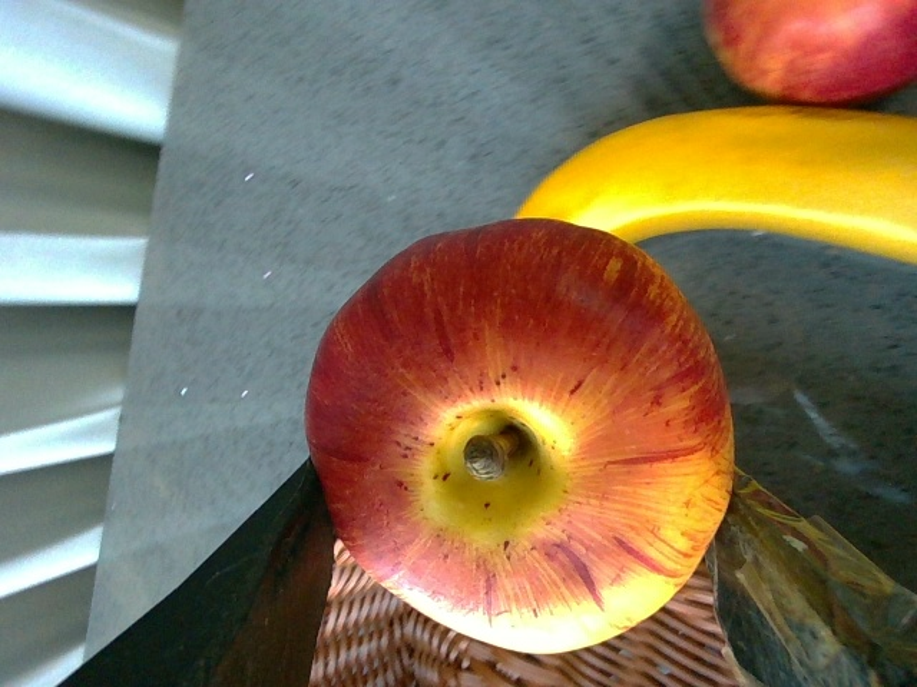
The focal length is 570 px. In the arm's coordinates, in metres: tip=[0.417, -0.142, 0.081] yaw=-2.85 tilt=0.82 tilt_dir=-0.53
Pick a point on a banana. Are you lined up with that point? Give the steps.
Banana: pixel (826, 175)
Spot straight below the gripper: (507, 471)
Error right in the picture ≈ 0.045 m
Error up in the picture ≈ 0.075 m
Picture right, in the arm's axes = (cos(yaw), sin(yaw)) = (cos(-2.85), sin(-2.85)) = (-0.958, -0.287)
Picture up, in the arm's axes = (-sin(yaw), cos(yaw)) = (0.287, -0.958)
Move = error right * picture right + error up * picture up = 0.045 * (-0.958, -0.287) + 0.075 * (0.287, -0.958) = (-0.022, -0.085) m
Target = tip + move = (0.417, -0.142) + (-0.022, -0.085) = (0.395, -0.227) m
Length of the move = sqrt((-0.022)^2 + (-0.085)^2) = 0.088 m
Lined up (within 0.02 m)? 0.088 >= 0.02, so no
